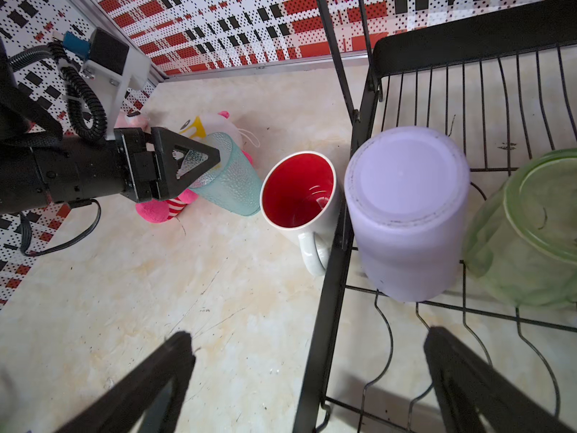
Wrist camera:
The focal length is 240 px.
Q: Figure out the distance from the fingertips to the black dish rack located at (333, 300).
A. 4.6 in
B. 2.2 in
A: A.
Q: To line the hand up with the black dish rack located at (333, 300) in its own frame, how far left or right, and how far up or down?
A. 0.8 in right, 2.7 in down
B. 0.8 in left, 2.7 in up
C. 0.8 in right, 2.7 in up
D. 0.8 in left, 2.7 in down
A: A.
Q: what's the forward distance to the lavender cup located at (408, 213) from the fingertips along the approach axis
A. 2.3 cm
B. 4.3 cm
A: B.
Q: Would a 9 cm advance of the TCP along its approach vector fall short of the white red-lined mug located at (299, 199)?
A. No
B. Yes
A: B.
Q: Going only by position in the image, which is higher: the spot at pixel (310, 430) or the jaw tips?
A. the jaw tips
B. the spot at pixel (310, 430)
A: A.
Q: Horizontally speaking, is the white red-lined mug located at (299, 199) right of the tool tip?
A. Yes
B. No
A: B.
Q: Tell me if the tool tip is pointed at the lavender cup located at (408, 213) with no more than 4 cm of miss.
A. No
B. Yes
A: A.
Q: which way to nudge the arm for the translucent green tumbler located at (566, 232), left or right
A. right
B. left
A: A.
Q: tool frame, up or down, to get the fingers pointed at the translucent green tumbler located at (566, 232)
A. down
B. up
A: B.
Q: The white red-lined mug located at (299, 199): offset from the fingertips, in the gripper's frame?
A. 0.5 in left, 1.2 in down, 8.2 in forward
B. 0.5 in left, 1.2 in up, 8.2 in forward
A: A.
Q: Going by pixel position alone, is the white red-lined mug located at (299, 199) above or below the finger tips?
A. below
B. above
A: B.
